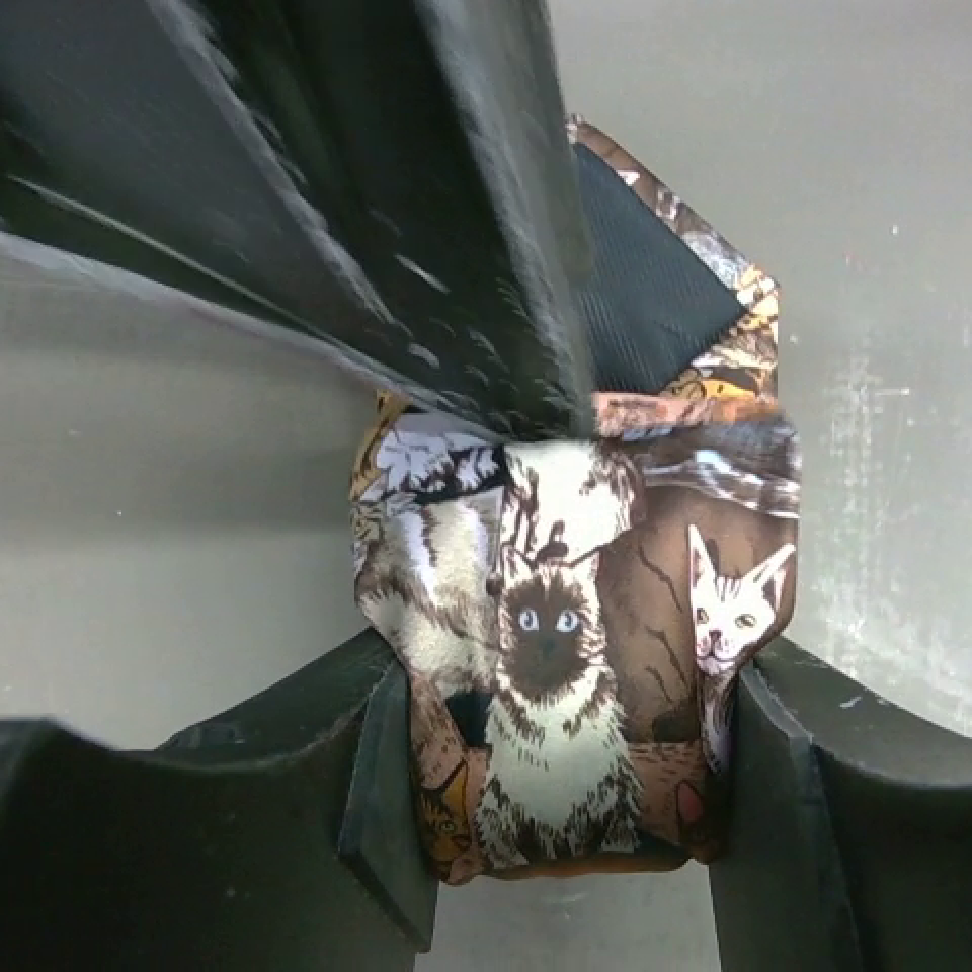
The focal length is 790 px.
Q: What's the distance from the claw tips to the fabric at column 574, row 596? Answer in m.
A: 0.053 meters.
